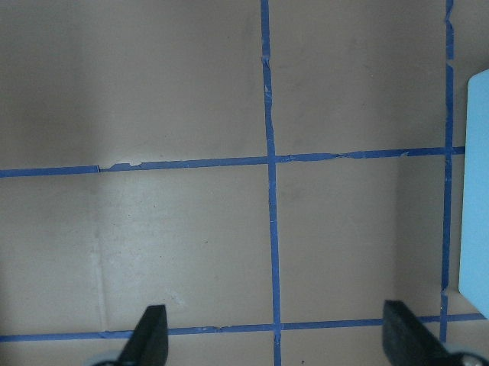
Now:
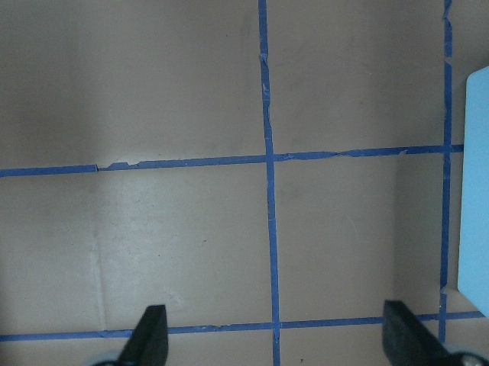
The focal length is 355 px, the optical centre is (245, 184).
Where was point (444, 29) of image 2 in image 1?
[445, 31]
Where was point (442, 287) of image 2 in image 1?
[443, 288]
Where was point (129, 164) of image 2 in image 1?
[131, 165]
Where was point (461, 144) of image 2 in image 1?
[462, 146]
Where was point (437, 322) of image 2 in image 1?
[438, 323]
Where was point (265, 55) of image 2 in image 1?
[267, 57]
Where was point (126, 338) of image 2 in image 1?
[126, 338]
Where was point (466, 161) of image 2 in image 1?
[467, 163]
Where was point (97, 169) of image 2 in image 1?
[99, 170]
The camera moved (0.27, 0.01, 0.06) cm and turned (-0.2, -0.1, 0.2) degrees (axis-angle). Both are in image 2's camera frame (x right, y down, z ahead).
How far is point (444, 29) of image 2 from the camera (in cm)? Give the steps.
In image 1: (445, 31)
Lens distortion: small
With the camera's turn undone = (445, 31) rotated by (0.2, 0.1, -0.2) degrees = (446, 29)
Shift in x = 446 - 444 = 2 px, too small to triangulate
Estimated depth ≈ 44.9 cm
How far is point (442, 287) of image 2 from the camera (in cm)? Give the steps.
In image 1: (443, 288)
Lens distortion: small
With the camera's turn undone = (443, 288) rotated by (0.2, 0.1, -0.2) degrees = (444, 286)
Shift in x = 444 - 442 = 2 px, too small to triangulate
Estimated depth ≈ 50.3 cm
